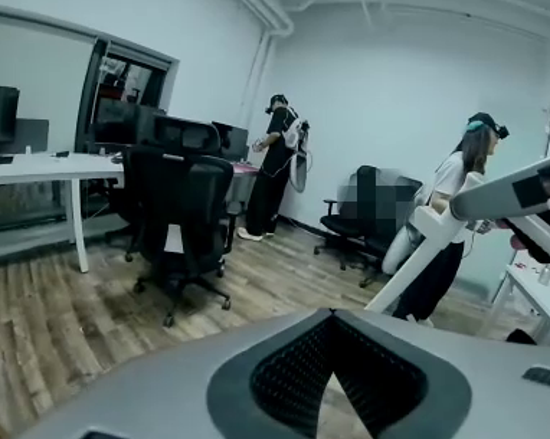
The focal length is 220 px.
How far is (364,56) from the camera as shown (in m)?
2.238

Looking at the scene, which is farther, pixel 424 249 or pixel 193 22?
pixel 193 22

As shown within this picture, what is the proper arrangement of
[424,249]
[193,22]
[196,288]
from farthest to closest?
[193,22], [196,288], [424,249]

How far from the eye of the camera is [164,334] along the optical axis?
3.955ft

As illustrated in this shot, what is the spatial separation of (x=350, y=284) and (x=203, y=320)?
4.410 ft

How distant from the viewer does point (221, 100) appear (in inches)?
105.05

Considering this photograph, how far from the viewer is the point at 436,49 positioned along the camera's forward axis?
169.7cm

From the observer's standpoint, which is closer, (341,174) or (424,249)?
(424,249)

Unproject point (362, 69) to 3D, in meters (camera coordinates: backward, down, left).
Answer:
(-2.295, -1.984, -1.043)

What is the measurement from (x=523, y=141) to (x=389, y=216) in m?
1.879

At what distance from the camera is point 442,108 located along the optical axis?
1824mm

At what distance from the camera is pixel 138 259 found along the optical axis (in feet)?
6.001

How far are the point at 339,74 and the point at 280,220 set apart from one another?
2.307 m

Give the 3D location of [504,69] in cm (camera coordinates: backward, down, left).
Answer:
(-125.6, -179.2, -256.8)

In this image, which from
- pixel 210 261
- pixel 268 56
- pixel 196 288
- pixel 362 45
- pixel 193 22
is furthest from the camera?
pixel 268 56

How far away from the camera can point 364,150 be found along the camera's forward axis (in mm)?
2476

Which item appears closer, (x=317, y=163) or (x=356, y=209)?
(x=356, y=209)

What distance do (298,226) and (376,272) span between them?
55.19 inches

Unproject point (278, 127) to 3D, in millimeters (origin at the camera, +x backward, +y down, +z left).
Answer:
(-2264, -997, -9)

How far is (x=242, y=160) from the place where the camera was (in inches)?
124.00

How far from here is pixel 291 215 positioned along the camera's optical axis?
3.253 metres

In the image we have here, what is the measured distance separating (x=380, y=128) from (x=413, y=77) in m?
0.806

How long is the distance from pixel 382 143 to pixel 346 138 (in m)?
0.483
